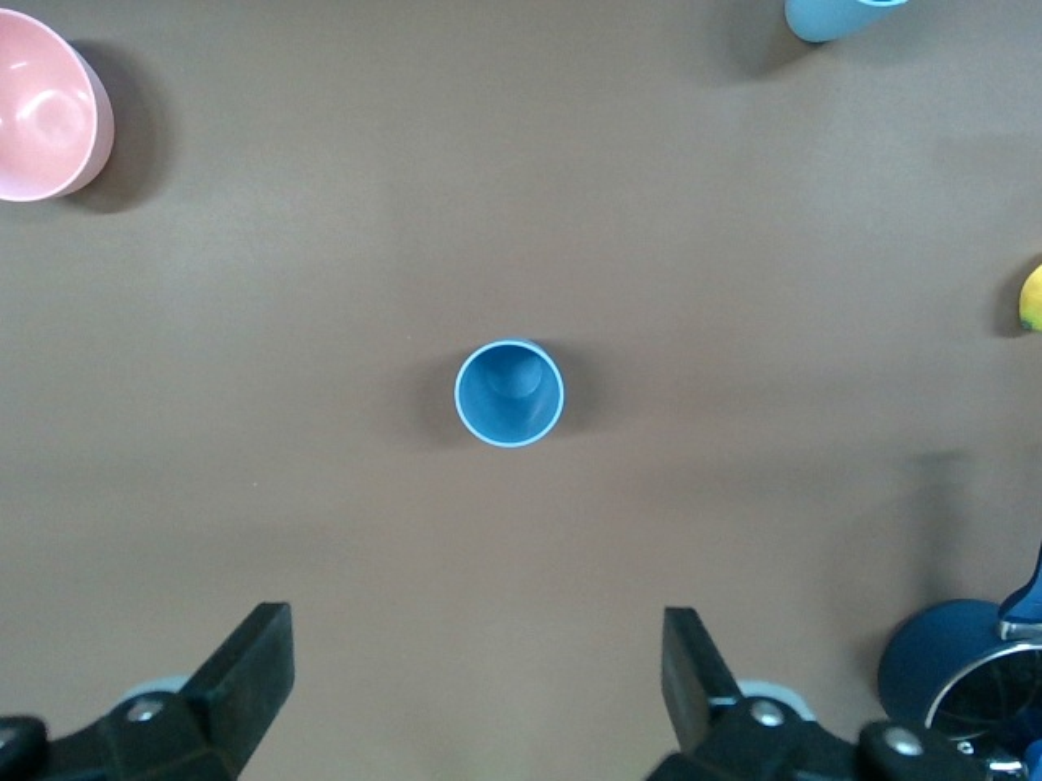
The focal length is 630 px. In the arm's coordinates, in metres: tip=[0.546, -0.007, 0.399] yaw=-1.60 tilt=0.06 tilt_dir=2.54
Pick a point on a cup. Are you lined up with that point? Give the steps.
Cup: at (508, 383)
Going straight down, the gripper lands at: (522, 386)
Gap right in the image ≈ -0.012 m
Gap up in the image ≈ 0.004 m
Image right, in the arm's axes = (cos(yaw), sin(yaw)) = (cos(-1.60), sin(-1.60)) = (-0.029, -1.000)
Image up, in the arm's axes = (-sin(yaw), cos(yaw)) = (1.000, -0.029)
Move = gap right × image right + gap up × image up = -0.012 × (-0.029, -1.000) + 0.004 × (1.000, -0.029) = (0.004, 0.012) m
Target = tip + move = (0.546, -0.007) + (0.004, 0.012) = (0.550, 0.005) m
Distance to move = √(0.004² + 0.012²) = 0.013 m
Lined up (within 0.02 m)? 0.013 < 0.02, so yes
